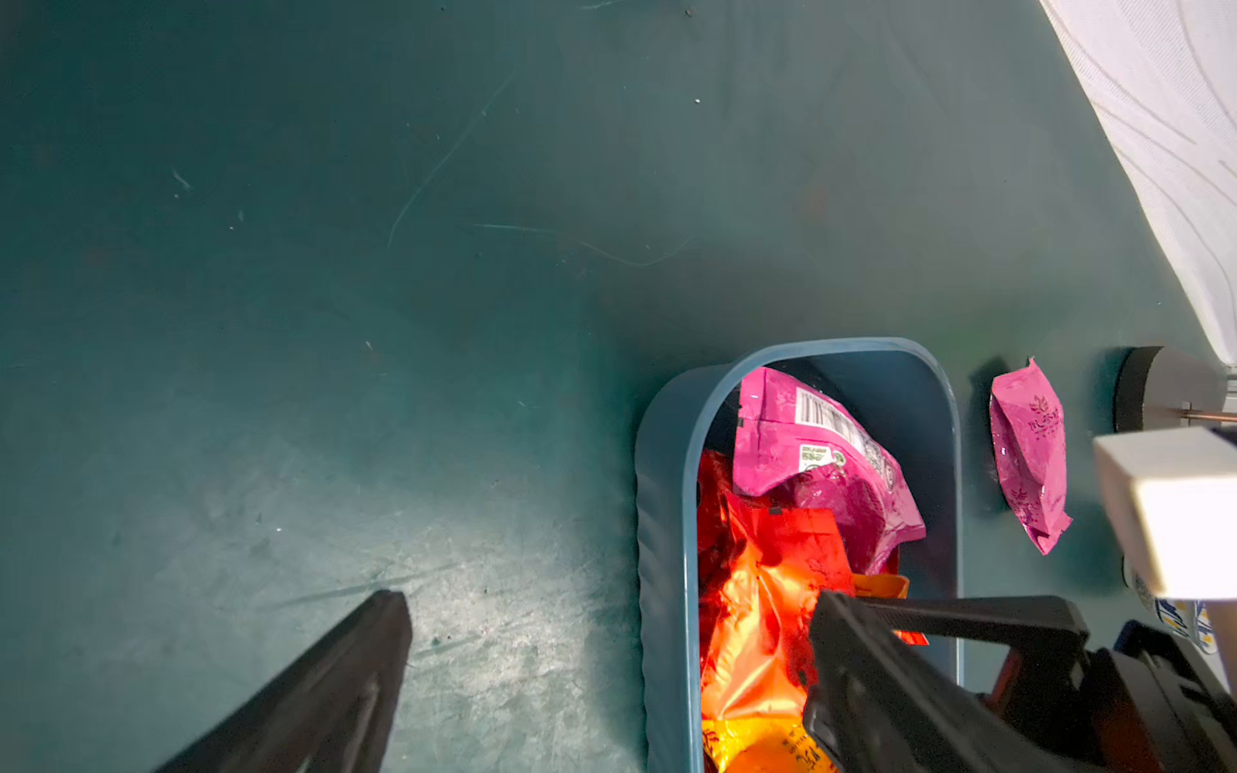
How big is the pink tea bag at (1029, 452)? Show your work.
Actual span ≈ 13.0 cm
Opposite edges: (1021, 369), (1040, 551)
Span in the image = √((1040 − 1021)² + (551 − 369)²) = 183 px
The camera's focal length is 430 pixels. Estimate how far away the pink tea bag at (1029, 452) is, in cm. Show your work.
Distance from the camera = focal length × actual span / span in the image = 430 × 13.0 / 183 = 30.5 cm
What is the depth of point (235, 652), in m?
0.153
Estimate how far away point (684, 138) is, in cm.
22.3
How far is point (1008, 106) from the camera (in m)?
0.340
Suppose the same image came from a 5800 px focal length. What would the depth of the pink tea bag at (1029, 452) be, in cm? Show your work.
Distance from the camera = focal length × actual span / span in the image = 5800 × 13.0 / 183 = 412.0 cm
